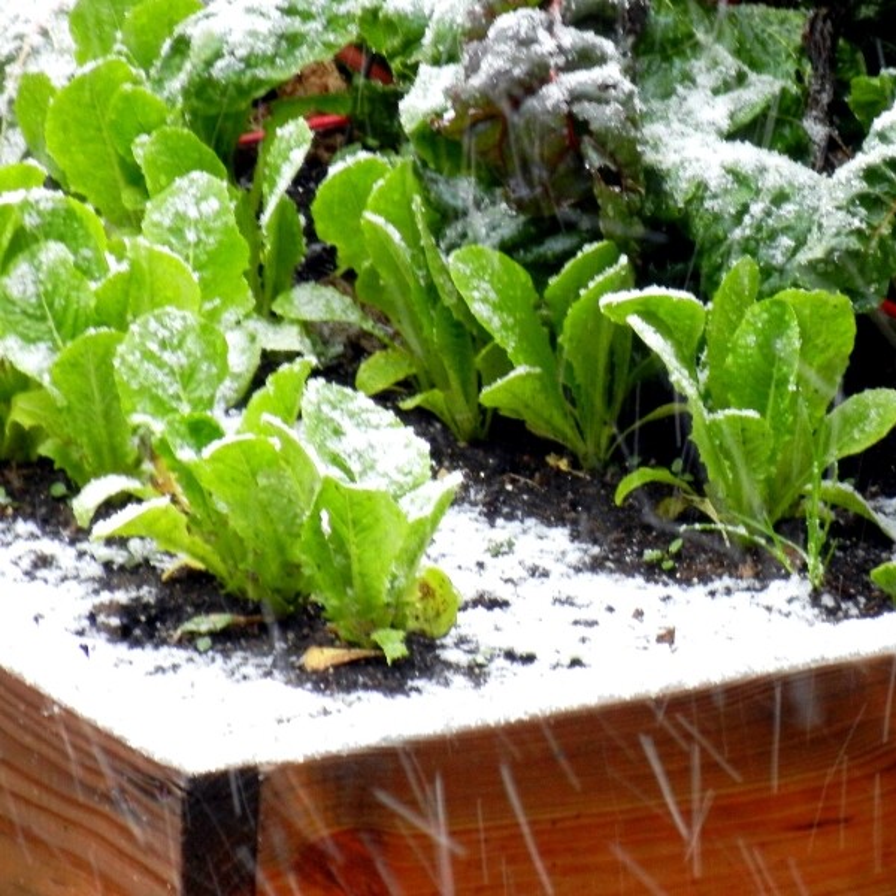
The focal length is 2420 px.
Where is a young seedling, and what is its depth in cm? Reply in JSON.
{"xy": [760, 402], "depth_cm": 127.4}
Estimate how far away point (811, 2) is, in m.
1.484
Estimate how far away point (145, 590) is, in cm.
125.1
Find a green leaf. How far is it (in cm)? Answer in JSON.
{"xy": [596, 363], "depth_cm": 136.0}
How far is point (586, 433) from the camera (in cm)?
139.5
